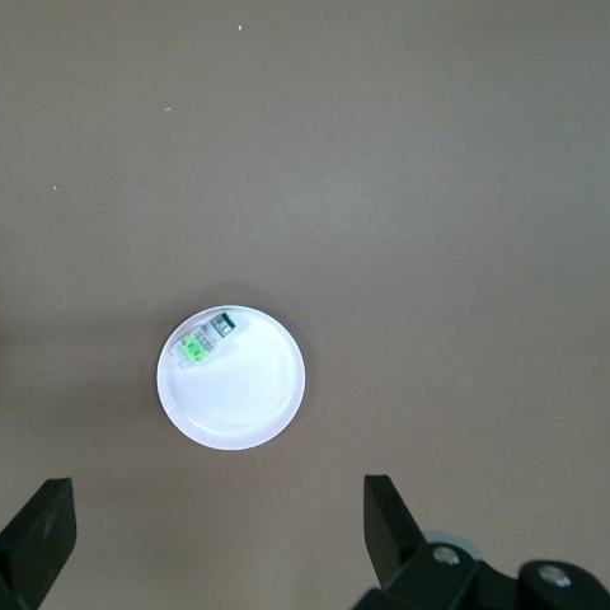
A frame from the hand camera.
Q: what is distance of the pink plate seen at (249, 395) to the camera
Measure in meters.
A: 0.63 m.
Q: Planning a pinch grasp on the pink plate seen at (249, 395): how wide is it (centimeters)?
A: 18 cm.
